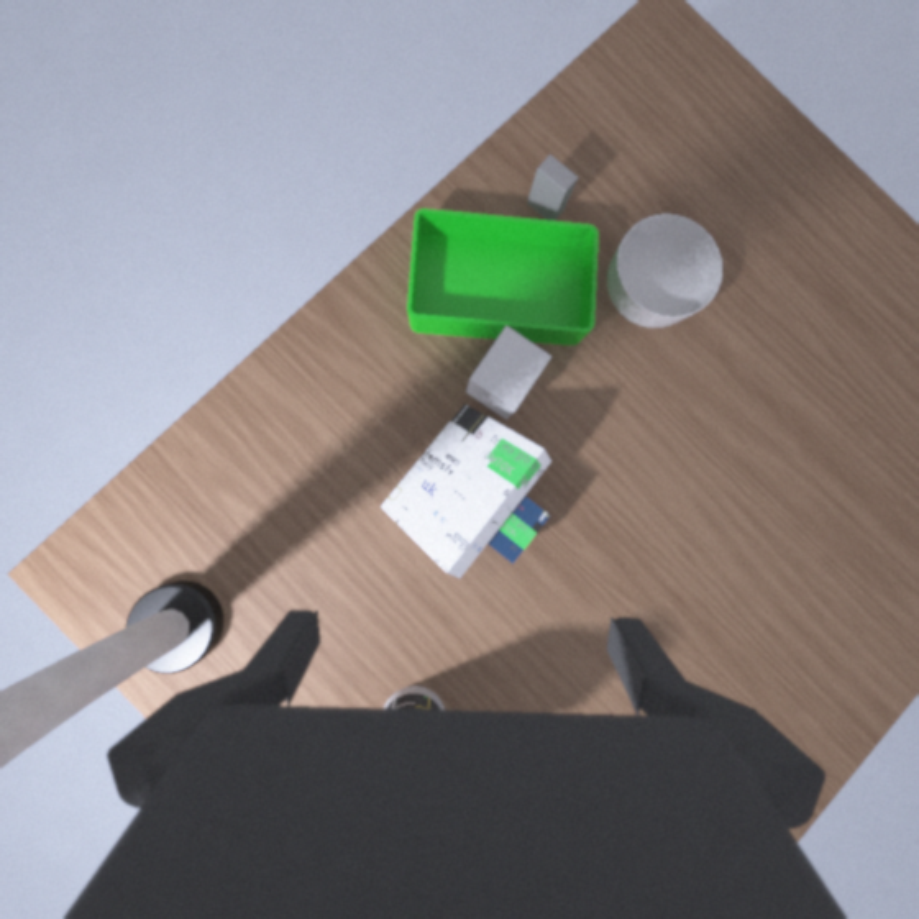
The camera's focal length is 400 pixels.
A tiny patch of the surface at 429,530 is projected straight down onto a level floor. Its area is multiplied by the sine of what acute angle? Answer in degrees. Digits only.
53
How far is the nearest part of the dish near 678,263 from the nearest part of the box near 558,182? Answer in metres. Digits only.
0.078
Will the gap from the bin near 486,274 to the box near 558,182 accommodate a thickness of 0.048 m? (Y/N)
N
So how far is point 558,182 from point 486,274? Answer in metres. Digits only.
0.116
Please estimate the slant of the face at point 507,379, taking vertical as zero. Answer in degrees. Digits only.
90
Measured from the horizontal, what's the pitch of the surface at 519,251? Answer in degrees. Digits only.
2
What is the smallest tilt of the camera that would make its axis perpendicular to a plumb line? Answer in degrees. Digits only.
85
